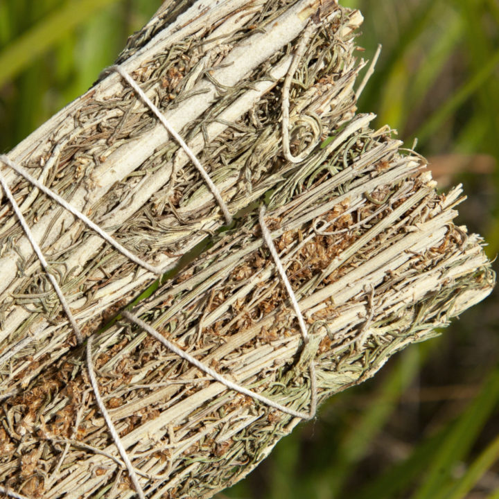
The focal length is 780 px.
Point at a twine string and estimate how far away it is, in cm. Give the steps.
Location: (294, 304)
Edges: (263, 204), (313, 416)
Size in the image = √((313 - 263)² + (416 - 204)²) = 218 px
Real size ≈ 3.6 cm
Depth = focal length · real size / size in the image = 780 · 3.6 / 218 = 12.9 cm
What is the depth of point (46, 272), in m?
0.127
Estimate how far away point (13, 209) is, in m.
0.127
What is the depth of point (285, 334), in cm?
12.9
